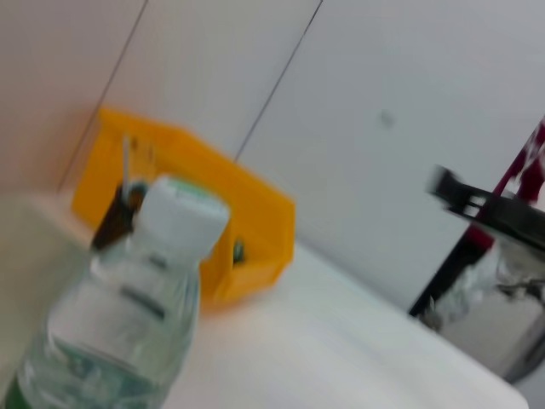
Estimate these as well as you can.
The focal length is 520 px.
ok so the point at <464, 323> and the yellow bin at <266, 220>, which one is further away from the camera in this shot
A: the point at <464, 323> B: the yellow bin at <266, 220>
Answer: A
I'd like to know the distance between the point at <462, 270> and the yellow bin at <266, 220>.
A: 1742 mm B: 4726 mm C: 7784 mm D: 2869 mm
Answer: A
Please tell me the depth of the point at <479, 336> as seen from the camera.
A: 5011 mm B: 2345 mm
Answer: B
Order the bottle at <129, 314> and the point at <268, 391> by distance to the camera: which is closest?
A: the point at <268, 391> B: the bottle at <129, 314>
Answer: B
